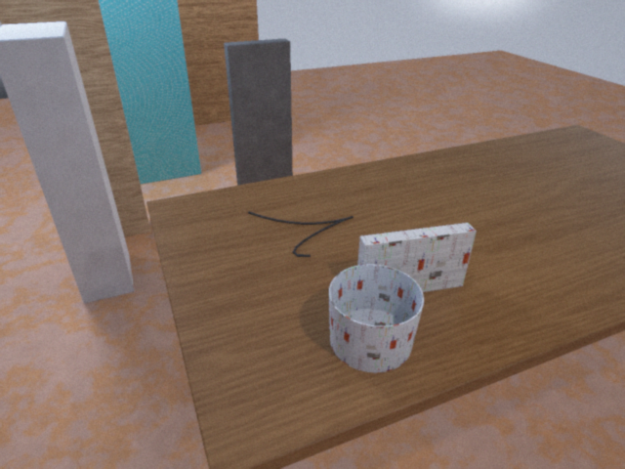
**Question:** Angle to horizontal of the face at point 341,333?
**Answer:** approximately 87 degrees

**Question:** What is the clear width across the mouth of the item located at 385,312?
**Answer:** approximately 131 millimeters

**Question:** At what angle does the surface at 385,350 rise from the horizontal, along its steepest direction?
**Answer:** approximately 87 degrees

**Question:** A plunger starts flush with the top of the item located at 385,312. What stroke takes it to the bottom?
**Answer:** approximately 87 millimeters

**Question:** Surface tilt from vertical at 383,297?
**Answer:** approximately 3 degrees

